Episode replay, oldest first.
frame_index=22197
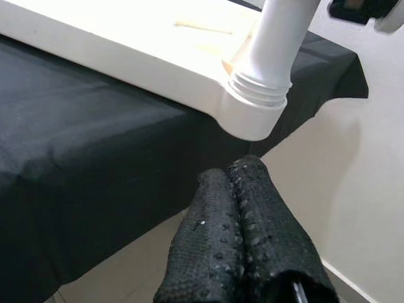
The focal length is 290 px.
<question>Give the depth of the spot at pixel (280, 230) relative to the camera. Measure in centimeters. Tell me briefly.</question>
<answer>Roughly 6.1 cm from the viewpoint.</answer>
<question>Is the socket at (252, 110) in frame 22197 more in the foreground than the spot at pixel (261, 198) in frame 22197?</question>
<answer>No.</answer>
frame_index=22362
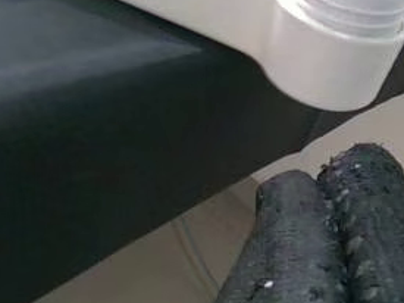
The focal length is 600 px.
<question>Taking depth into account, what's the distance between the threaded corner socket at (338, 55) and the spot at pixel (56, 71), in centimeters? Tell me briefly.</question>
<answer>About 11.8 cm apart.</answer>
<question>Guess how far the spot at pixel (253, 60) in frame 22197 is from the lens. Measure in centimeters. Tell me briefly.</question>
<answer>Looks like 25.2 cm.</answer>
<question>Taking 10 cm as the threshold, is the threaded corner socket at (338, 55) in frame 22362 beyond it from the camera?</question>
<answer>Yes.</answer>
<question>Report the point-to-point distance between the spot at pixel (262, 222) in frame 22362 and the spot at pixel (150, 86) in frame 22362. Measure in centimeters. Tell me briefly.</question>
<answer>About 18.7 cm.</answer>
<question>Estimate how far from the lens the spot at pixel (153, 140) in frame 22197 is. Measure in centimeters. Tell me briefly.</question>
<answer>That's 25.2 cm.</answer>
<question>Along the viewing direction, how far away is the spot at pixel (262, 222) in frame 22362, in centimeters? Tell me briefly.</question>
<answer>8.2 cm, roughly.</answer>
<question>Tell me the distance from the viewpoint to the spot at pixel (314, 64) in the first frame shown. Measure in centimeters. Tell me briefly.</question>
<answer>Estimated at 48.0 cm.</answer>
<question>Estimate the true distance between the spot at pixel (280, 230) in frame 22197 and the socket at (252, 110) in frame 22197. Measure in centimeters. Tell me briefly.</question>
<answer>~20.9 cm</answer>
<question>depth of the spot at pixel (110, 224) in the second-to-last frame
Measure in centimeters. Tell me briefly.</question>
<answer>Approximately 25.3 cm.</answer>
